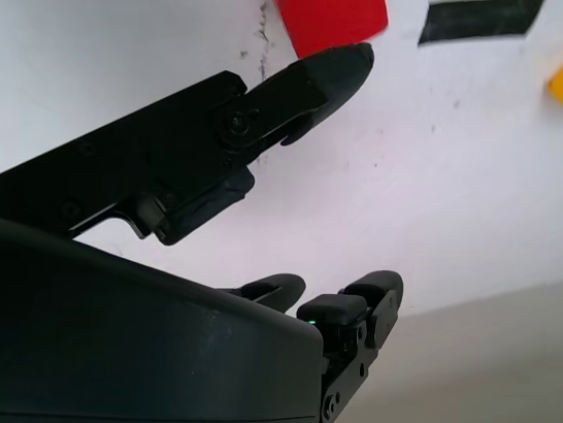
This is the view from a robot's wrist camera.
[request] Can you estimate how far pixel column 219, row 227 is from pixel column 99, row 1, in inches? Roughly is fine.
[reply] 9 in
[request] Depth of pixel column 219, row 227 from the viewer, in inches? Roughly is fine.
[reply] 16 in
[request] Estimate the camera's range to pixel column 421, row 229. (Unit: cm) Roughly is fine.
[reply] 49 cm
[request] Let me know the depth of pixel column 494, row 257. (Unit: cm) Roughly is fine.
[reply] 62 cm
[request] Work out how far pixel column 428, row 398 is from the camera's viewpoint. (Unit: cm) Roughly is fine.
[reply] 69 cm
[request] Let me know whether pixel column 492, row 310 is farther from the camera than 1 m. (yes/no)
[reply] no
